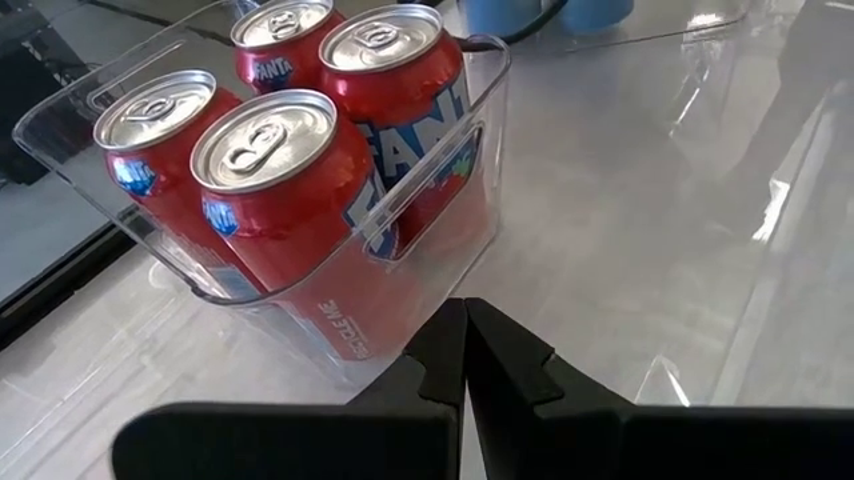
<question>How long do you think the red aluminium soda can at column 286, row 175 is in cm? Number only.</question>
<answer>11.9</answer>
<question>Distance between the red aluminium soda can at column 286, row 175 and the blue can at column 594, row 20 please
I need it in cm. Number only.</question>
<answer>33.7</answer>
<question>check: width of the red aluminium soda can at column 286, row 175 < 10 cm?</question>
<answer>Yes.</answer>
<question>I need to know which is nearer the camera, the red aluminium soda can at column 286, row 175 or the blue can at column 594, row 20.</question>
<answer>red aluminium soda can</answer>
